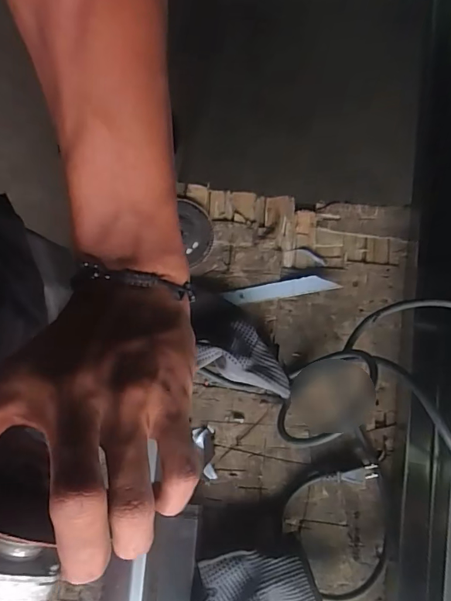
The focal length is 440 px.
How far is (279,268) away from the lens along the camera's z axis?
1.887 feet

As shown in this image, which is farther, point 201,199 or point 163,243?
point 201,199

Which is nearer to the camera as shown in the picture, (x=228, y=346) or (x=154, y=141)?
(x=154, y=141)

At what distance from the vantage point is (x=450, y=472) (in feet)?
1.620

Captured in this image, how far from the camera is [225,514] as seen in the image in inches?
19.17

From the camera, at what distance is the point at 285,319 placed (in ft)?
1.829

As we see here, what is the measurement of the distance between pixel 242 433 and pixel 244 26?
4.259 feet

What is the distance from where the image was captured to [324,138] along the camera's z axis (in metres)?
1.576

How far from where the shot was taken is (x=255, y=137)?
158.9 centimetres

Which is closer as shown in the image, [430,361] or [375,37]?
[430,361]

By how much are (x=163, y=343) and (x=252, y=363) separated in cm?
29.6

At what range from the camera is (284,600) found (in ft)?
1.407

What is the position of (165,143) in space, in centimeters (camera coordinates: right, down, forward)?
(-3.2, -7.7, 22.8)

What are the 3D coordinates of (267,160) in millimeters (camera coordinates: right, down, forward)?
(136, -480, 1627)

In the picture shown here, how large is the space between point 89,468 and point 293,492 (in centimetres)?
40.7

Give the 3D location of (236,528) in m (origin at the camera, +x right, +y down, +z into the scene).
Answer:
(0.012, 0.266, 0.482)

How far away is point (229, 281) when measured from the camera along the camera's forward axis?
0.567 meters

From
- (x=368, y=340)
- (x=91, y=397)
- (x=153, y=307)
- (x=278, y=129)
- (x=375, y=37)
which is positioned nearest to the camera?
(x=91, y=397)

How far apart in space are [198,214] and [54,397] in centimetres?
43.6

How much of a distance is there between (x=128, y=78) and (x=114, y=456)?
169mm

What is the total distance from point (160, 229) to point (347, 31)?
55.78 inches

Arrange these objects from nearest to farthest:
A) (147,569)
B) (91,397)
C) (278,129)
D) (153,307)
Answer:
(91,397) < (153,307) < (147,569) < (278,129)

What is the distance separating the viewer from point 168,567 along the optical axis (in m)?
0.445
